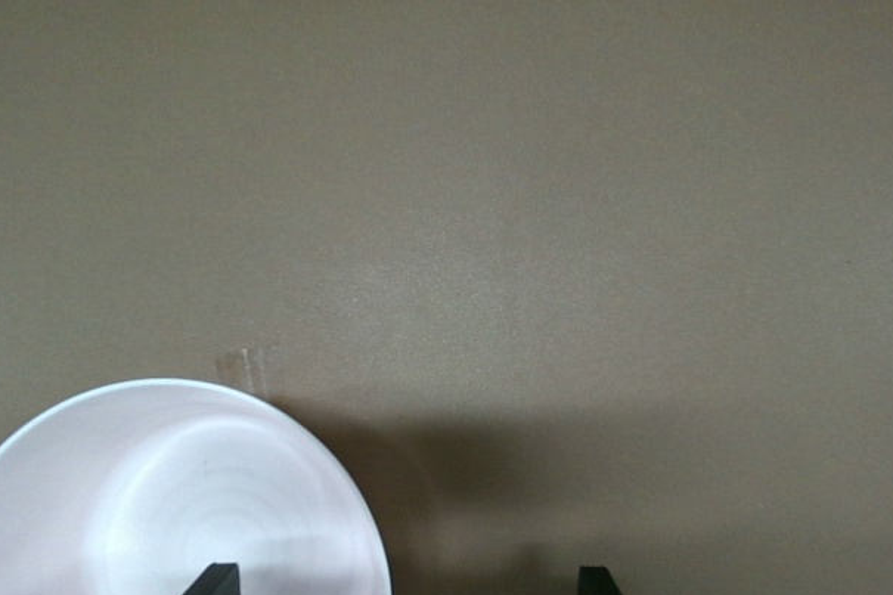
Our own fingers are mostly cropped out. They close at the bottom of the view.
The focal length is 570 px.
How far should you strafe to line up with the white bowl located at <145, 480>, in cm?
9.1 cm to the left.
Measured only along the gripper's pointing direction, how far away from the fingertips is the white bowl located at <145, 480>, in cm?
About 2.8 cm.
